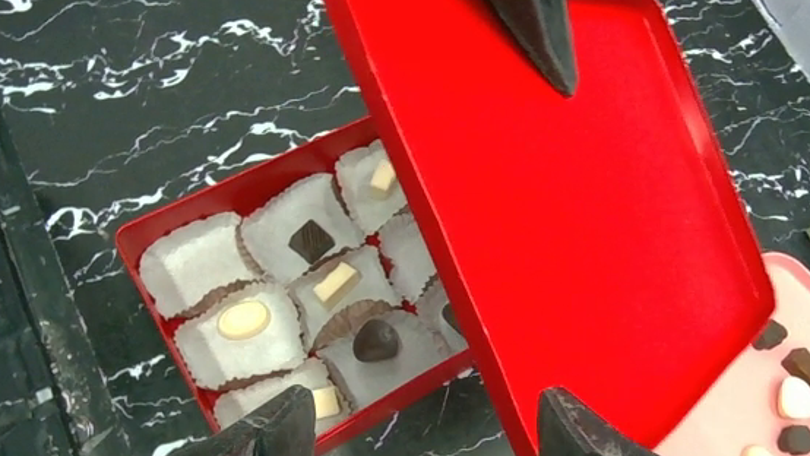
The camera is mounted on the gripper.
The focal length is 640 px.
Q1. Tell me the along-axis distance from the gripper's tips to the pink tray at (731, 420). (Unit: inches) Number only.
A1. 7.3

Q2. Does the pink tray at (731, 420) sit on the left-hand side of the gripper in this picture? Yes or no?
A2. no

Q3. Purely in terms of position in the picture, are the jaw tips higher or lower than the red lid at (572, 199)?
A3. lower

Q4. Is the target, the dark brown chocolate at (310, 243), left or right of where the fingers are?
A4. left

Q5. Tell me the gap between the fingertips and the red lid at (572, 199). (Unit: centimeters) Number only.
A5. 14.8

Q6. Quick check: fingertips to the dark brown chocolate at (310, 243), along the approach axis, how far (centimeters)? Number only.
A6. 28.6

